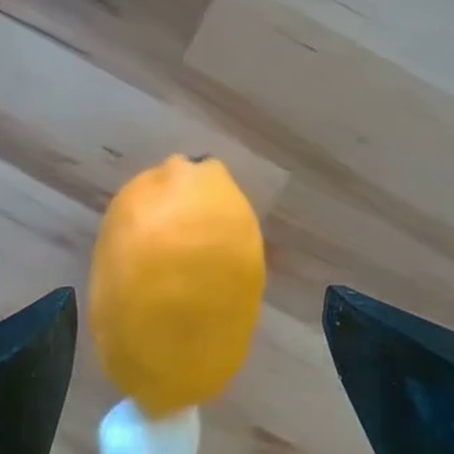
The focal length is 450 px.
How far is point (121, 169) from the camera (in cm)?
15.4
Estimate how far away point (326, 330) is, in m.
0.10
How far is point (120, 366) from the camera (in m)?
0.12
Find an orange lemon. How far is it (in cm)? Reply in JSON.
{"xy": [179, 284], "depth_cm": 11.0}
